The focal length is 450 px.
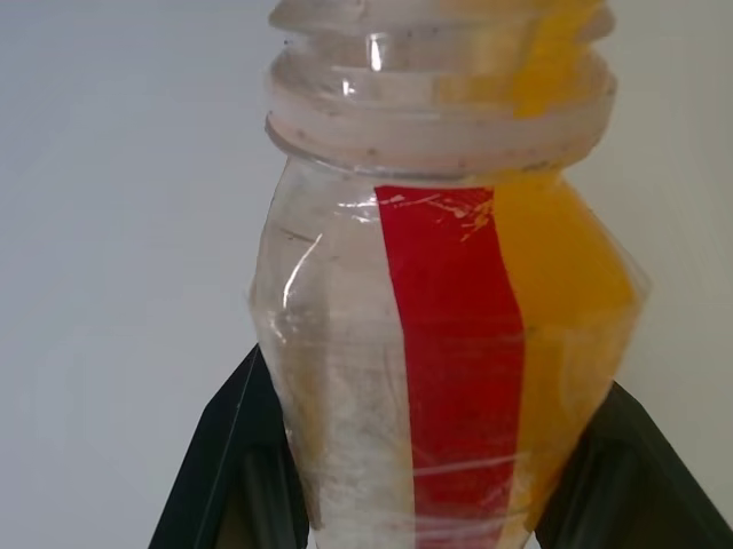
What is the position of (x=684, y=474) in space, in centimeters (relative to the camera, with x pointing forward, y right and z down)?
(6.8, 4.9, 3.0)

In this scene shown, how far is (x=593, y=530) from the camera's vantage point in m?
0.068

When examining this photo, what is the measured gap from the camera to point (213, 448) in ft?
0.205

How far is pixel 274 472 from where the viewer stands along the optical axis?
0.062 meters

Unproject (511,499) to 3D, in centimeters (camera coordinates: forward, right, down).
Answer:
(6.2, 2.0, 3.1)

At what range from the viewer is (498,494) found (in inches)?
2.39

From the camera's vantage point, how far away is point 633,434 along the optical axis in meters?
0.063

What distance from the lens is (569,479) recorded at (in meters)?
0.065

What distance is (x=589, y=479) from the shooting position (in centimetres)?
6.4

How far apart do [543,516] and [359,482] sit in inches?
1.31

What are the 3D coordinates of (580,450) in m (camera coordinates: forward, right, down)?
(0.062, 0.030, 0.024)

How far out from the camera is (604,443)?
0.061 m

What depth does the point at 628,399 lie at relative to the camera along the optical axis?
67 millimetres
